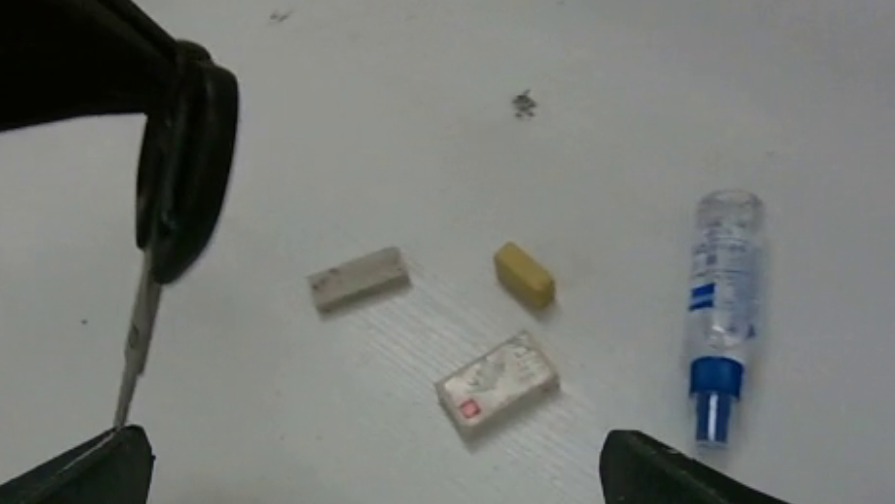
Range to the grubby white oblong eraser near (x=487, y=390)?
Close to 37.0cm.
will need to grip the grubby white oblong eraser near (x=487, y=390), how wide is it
roughly 3.0cm
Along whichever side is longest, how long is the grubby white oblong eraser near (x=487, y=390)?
Best guess, 5.5cm.
